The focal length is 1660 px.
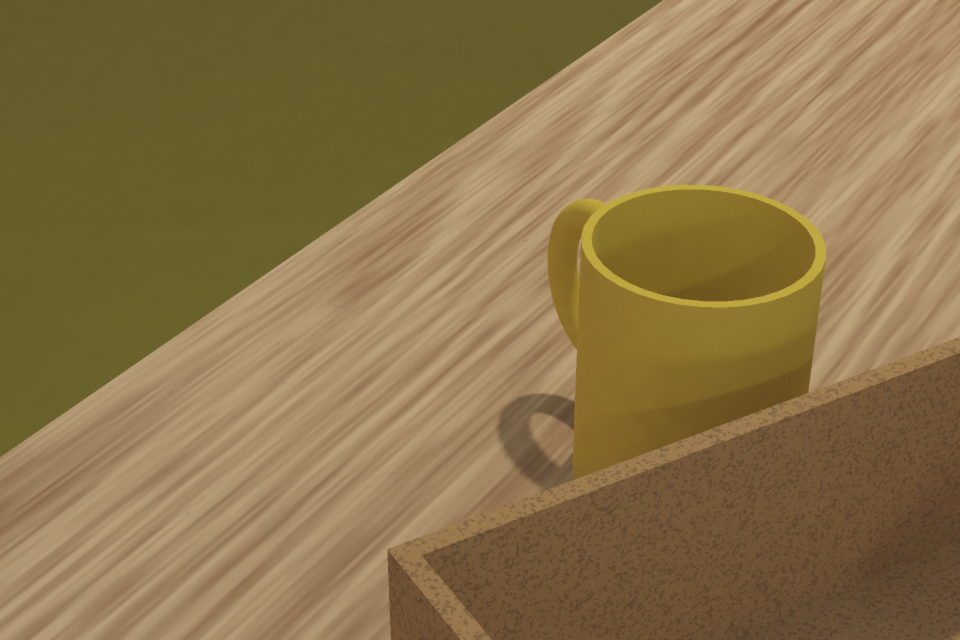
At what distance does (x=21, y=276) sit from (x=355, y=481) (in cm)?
142.7

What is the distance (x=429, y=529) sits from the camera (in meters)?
0.503

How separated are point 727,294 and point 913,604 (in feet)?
0.371

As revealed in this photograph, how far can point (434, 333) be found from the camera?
1.946ft

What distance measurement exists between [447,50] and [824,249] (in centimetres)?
195.1

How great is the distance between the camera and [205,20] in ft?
8.137

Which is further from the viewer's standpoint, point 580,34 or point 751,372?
point 580,34

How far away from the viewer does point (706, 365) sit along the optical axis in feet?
1.515

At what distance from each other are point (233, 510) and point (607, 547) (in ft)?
0.478

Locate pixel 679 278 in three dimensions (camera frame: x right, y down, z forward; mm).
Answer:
(63, -13, 525)

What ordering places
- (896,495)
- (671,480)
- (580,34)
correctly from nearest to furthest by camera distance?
(671,480)
(896,495)
(580,34)

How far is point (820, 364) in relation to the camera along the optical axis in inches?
22.71

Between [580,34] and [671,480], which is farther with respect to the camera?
[580,34]

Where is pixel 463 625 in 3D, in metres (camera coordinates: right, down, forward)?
(-0.004, 0.066, 0.360)

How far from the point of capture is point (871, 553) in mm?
473

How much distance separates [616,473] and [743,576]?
2.56 inches

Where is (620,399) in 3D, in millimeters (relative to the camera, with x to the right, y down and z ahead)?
(41, 23, 480)

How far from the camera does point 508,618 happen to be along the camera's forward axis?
1.329 ft

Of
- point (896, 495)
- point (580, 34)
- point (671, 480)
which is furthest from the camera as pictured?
point (580, 34)

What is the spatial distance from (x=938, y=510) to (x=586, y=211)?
0.456 feet

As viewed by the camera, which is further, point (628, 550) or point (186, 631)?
point (186, 631)

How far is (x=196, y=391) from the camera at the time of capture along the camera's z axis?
1.848 ft

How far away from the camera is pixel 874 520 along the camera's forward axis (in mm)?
466
